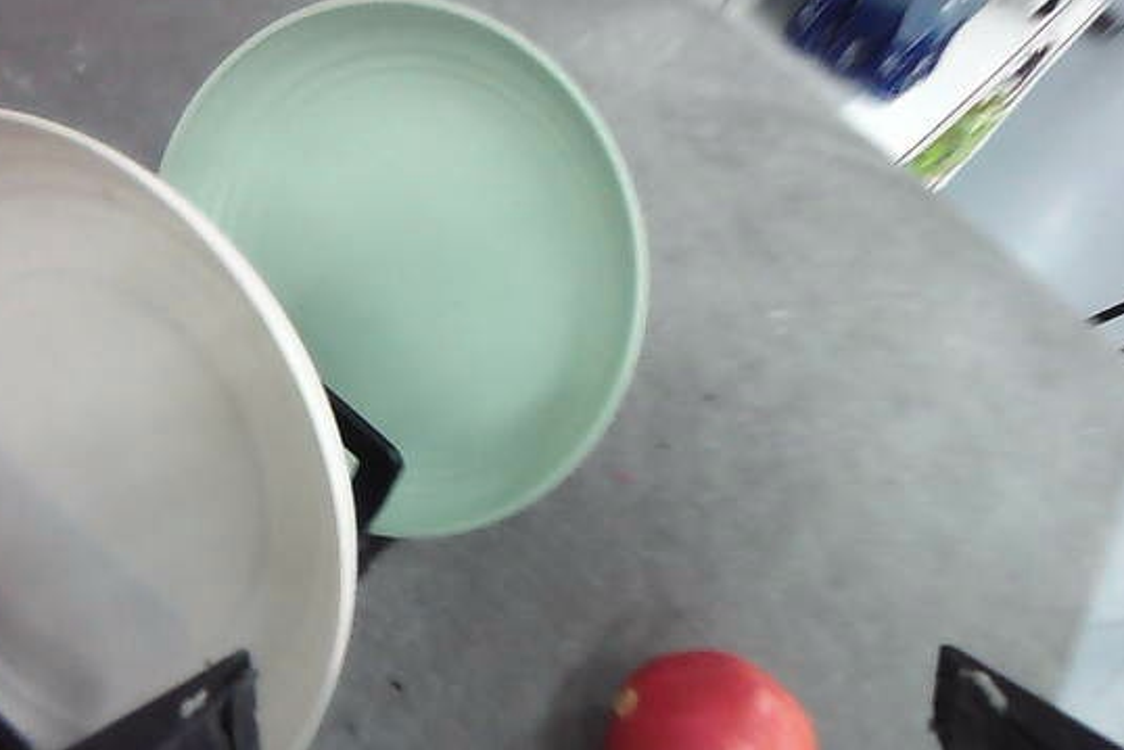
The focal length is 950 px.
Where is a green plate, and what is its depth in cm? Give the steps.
Location: (418, 180)
Endpoints: (301, 12), (572, 466)
Apparent span = √((572 - 301)² + (466 - 12)²) = 529 px
True span ≈ 20.6 cm
Depth = focal length × true span / apparent span = 950 × 20.6 / 529 = 37.0 cm
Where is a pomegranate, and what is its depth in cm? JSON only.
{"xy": [711, 748], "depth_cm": 35.2}
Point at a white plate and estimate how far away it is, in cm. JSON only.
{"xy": [132, 504], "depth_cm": 29.2}
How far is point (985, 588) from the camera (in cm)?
56.9
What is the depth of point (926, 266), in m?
0.747
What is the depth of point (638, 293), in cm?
35.2
